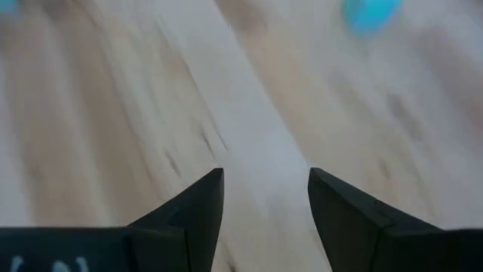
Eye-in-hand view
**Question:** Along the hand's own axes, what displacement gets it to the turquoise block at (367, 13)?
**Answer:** 84 mm to the right, 79 mm up, 114 mm forward

